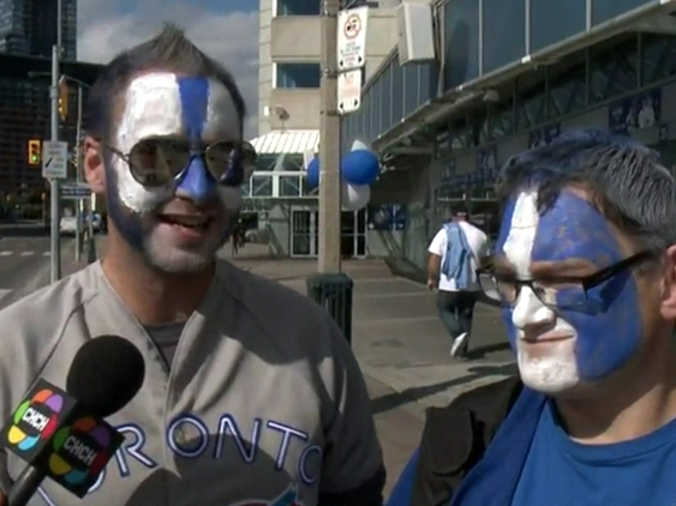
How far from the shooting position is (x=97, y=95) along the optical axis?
2301 mm

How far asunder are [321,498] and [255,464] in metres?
0.28

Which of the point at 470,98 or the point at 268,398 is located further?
the point at 470,98

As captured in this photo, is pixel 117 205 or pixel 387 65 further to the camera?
pixel 387 65

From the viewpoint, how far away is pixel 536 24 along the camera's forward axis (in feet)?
39.9

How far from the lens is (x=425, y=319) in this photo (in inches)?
649

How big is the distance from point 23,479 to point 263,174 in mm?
36126

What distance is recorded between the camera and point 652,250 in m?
1.82

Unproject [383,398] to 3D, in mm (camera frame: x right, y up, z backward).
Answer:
(415, -1326, -9665)

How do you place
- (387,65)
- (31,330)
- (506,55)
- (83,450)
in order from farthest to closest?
(387,65), (506,55), (31,330), (83,450)

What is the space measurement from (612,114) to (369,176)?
3.12 m

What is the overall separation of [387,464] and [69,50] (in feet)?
143

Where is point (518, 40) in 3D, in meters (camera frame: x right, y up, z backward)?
(2.16, 2.55, -12.74)

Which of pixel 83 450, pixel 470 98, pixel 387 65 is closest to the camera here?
pixel 83 450

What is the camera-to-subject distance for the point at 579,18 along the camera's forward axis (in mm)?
11031

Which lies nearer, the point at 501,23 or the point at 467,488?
the point at 467,488

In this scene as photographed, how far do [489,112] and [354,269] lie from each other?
13233 mm

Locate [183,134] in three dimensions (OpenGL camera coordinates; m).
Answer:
(-0.32, 0.24, -2.19)

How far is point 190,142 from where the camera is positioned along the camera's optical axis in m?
2.18

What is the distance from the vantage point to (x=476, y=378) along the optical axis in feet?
34.6

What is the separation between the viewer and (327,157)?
984 centimetres

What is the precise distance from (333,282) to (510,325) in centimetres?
827

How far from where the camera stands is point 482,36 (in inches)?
556
